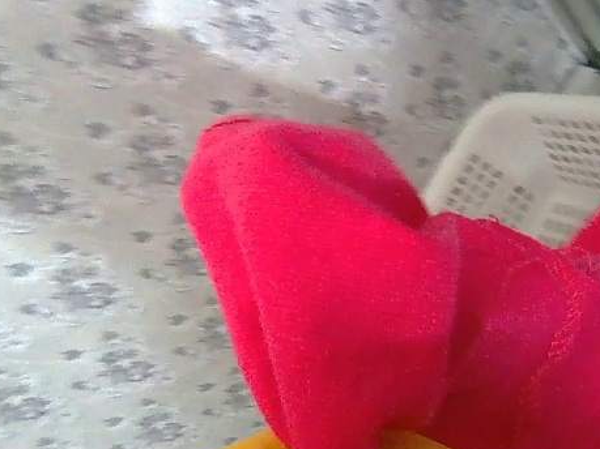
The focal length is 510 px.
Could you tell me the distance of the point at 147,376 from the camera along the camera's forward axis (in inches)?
17.82

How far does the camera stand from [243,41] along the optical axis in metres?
0.368

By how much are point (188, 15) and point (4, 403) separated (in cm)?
33.0

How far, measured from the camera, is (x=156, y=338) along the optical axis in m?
0.440

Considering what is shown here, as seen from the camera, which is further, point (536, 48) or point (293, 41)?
point (536, 48)

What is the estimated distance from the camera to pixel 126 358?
43.5cm

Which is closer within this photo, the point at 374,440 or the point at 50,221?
the point at 374,440

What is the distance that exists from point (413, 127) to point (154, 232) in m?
0.241

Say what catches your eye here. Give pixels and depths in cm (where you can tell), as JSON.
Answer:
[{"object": "basket", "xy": [583, 158], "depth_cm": 38.8}, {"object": "t-shirt", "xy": [348, 303]}]

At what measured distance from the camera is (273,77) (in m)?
0.387

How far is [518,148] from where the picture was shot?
41.8 cm

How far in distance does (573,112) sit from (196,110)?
26.7cm

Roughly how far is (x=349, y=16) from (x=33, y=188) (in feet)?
0.846

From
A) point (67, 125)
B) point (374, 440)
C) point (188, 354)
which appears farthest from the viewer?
point (188, 354)

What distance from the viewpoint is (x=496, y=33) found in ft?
1.482

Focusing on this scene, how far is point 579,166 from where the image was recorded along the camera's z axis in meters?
0.399

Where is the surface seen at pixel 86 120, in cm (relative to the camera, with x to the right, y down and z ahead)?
(-14.1, -6.9, 34.7)

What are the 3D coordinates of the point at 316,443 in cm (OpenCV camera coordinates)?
(0.2, 3.0, 6.8)
